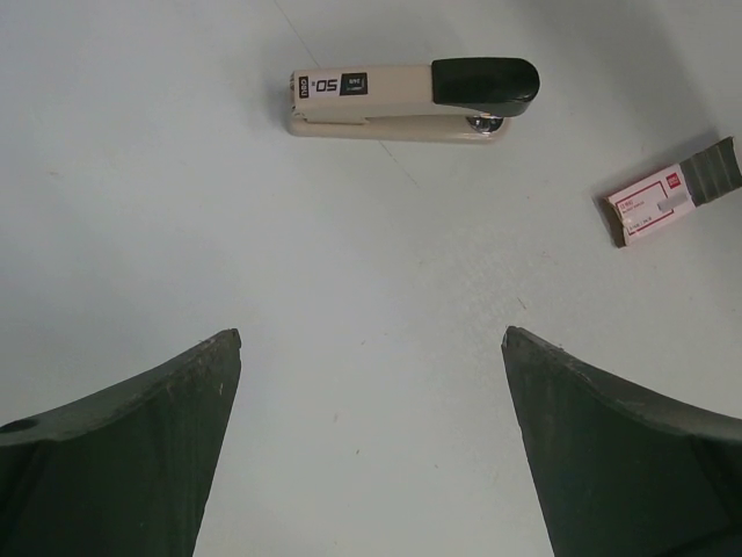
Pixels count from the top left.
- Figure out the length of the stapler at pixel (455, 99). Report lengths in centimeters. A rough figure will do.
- 14 cm
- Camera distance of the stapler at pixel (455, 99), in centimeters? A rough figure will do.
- 26 cm
